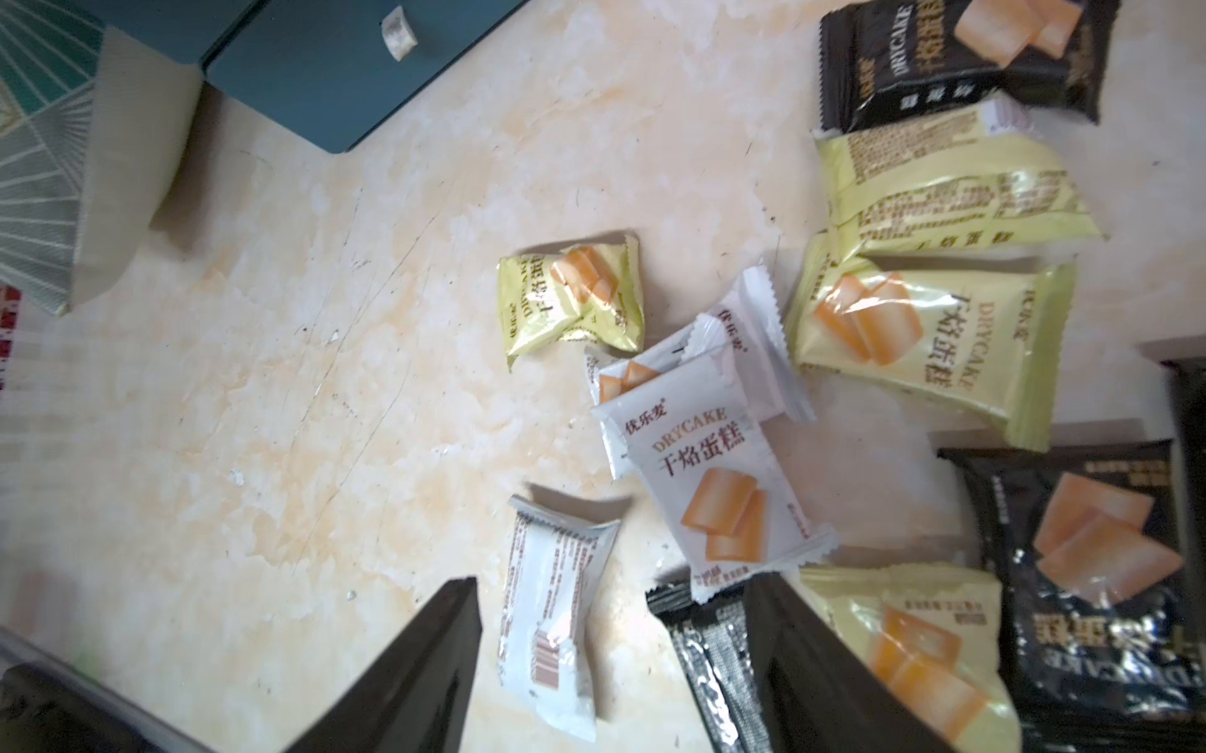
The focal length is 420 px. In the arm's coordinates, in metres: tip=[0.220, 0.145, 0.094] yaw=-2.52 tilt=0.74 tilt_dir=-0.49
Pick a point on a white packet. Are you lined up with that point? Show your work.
White packet: pixel (554, 620)
Spot straight below the gripper: (673, 552)
Offset right in the picture ≈ -0.052 m
Offset up in the picture ≈ -0.032 m
Picture right, in the arm's axes = (cos(yaw), sin(yaw)) = (cos(-2.52), sin(-2.52)) = (-0.813, -0.582)
Picture up, in the arm's axes = (-sin(yaw), cos(yaw)) = (0.582, -0.813)
Move = offset right × picture right + offset up × picture up = -0.052 × (-0.813, -0.582) + (-0.032) × (0.582, -0.813) = (0.024, 0.056) m
New position = tip + move = (0.220, 0.145) + (0.024, 0.056) = (0.244, 0.201) m
Distance to move = √(0.024² + 0.056²) = 0.061 m
Lined up (within 0.02 m)? 0.061 ≥ 0.02, so no
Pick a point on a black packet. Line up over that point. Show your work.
Black packet: pixel (711, 651)
Spot straight below the gripper: (673, 552)
Offset right in the picture ≈ 0.012 m
Offset up in the picture ≈ -0.033 m
Picture right, in the arm's axes = (cos(yaw), sin(yaw)) = (cos(-2.52), sin(-2.52)) = (-0.813, -0.582)
Picture up, in the arm's axes = (-sin(yaw), cos(yaw)) = (0.582, -0.813)
Move = offset right × picture right + offset up × picture up = 0.012 × (-0.813, -0.582) + (-0.033) × (0.582, -0.813) = (-0.029, 0.020) m
New position = tip + move = (0.220, 0.145) + (-0.029, 0.020) = (0.191, 0.165) m
Distance to move = √((-0.029)² + 0.020²) = 0.035 m
Lined up before the move (within 0.02 m)? 0.035 ≥ 0.02, so no
